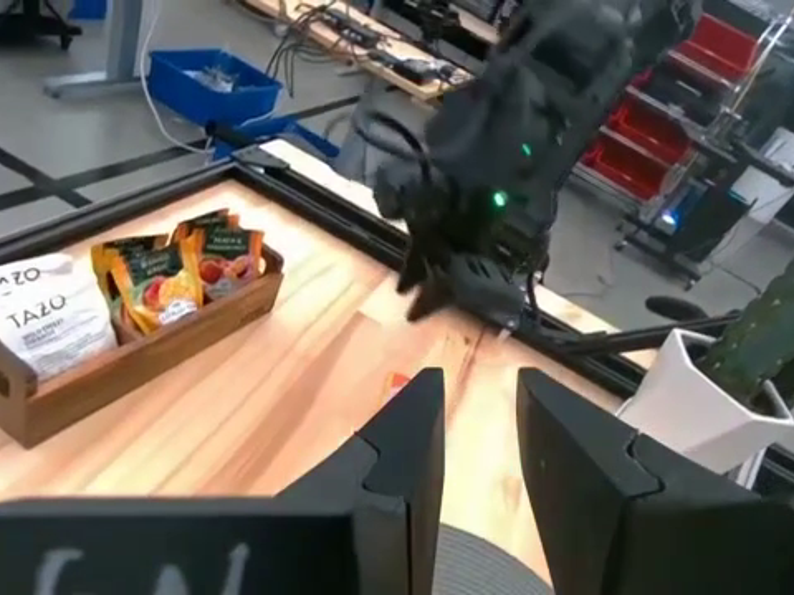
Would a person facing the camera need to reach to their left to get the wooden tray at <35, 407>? No.
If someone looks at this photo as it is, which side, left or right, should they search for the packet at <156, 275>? Left.
